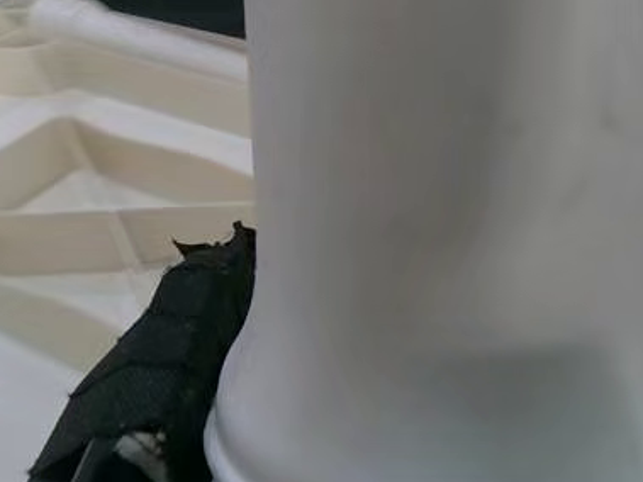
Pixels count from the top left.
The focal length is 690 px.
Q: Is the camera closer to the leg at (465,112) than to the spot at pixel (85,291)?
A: yep
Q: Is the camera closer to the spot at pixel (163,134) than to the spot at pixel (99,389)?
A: nope
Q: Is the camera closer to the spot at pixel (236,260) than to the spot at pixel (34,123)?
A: yep
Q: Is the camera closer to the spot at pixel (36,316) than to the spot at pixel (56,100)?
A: yep
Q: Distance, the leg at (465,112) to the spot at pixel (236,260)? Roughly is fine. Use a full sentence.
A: In the real scene, the leg at (465,112) and the spot at pixel (236,260) are separated by 38 millimeters, point to point.
